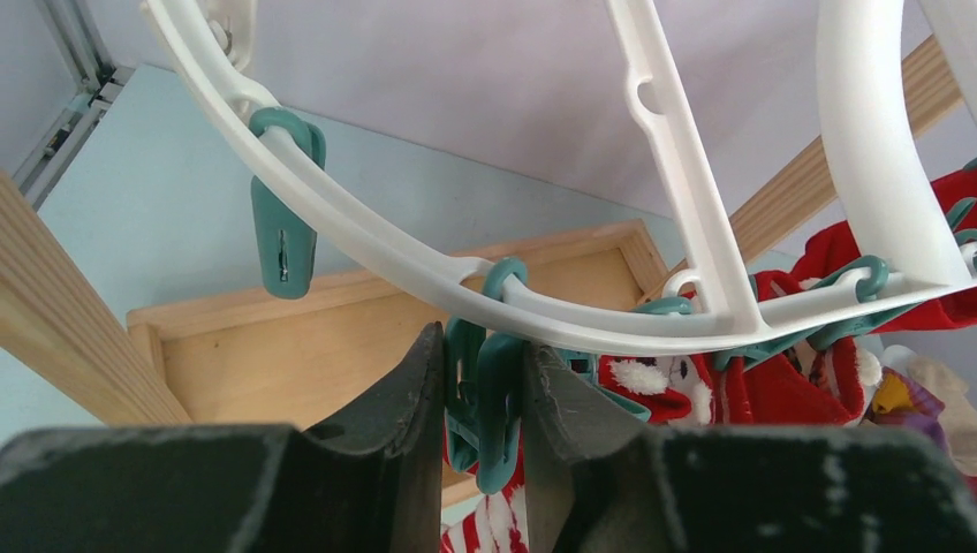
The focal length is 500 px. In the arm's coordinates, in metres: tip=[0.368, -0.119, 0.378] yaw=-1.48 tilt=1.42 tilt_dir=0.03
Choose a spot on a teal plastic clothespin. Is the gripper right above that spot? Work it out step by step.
Teal plastic clothespin: at (286, 236)
Spot straight below the gripper: (485, 337)
Error right in the picture ≈ -0.060 m
Error up in the picture ≈ 0.021 m
Picture right, in the arm's axes = (cos(yaw), sin(yaw)) = (cos(-1.48), sin(-1.48)) = (0.091, -0.996)
Picture up, in the arm's axes = (-sin(yaw), cos(yaw)) = (0.996, 0.091)
Move = error right × picture right + error up × picture up = -0.060 × (0.091, -0.996) + 0.021 × (0.996, 0.091) = (0.015, 0.062) m
Goal = tip + move = (0.368, -0.119) + (0.015, 0.062) = (0.383, -0.057) m
Distance to move = √(0.015² + 0.062²) = 0.064 m
Lined up (within 0.02 m)? 0.064 ≥ 0.02, so no
